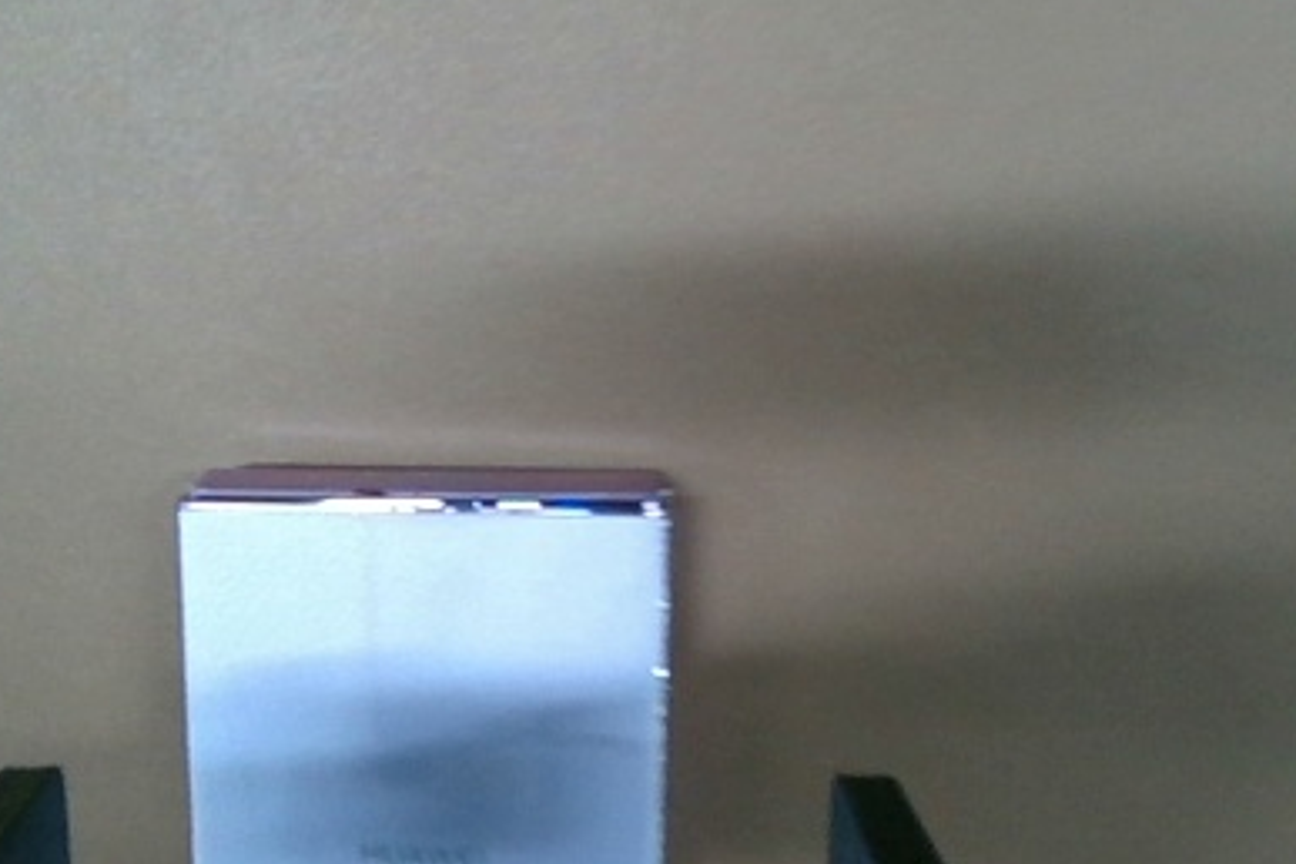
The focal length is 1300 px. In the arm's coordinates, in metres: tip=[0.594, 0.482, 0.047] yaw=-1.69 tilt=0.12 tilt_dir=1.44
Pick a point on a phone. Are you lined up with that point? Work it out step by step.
Phone: pixel (426, 751)
Spot straight below the gripper: (499, 704)
Offset right in the image: about -0.011 m
Offset up in the image: about -0.007 m
Image right, in the arm's axes = (cos(yaw), sin(yaw)) = (cos(-1.69), sin(-1.69)) = (-0.119, -0.993)
Image up, in the arm's axes = (-sin(yaw), cos(yaw)) = (0.993, -0.119)
Move = offset right * image right + offset up * image up = -0.011 * (-0.119, -0.993) + (-0.007) * (0.993, -0.119) = (-0.006, 0.012) m
Goal = tip + move = (0.594, 0.482) + (-0.006, 0.012) = (0.588, 0.494) m
Length of the move = sqrt((-0.006)^2 + 0.012^2) = 0.013 m
Lined up (within 0.02 m)? 0.013 < 0.02, so yes
